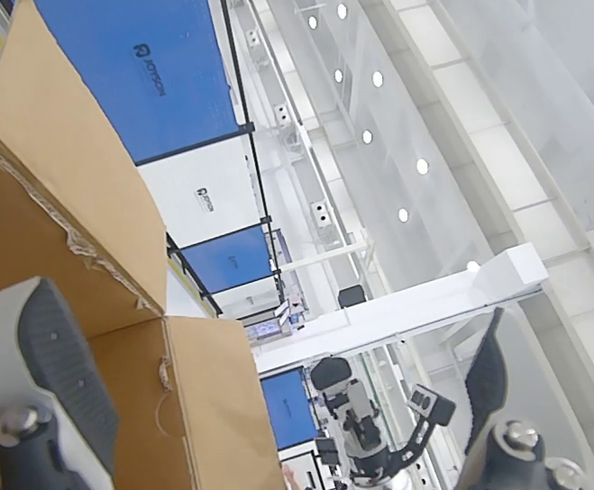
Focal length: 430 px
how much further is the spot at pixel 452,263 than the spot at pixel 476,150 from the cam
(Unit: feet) 2.9 feet
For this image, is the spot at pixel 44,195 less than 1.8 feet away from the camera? Yes
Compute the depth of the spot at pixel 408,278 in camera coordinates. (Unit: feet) 23.6 feet
